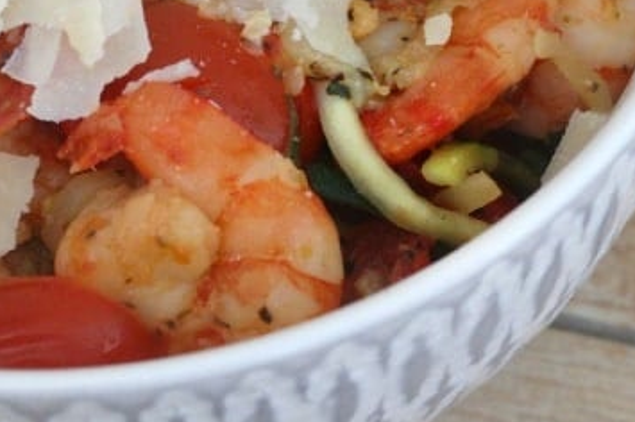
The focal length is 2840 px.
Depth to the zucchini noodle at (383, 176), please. 343 mm.
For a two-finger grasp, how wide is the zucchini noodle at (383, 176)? 5 mm.
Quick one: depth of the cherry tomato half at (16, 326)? 319 mm.
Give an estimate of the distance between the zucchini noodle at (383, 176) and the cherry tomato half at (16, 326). 50 mm.
